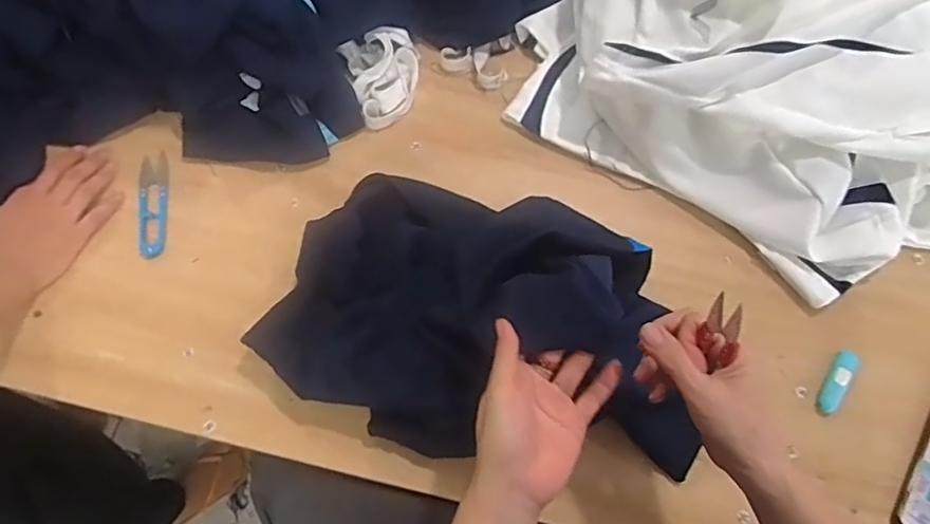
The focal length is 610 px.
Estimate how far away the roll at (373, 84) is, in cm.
68.6
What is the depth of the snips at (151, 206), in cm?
64.2
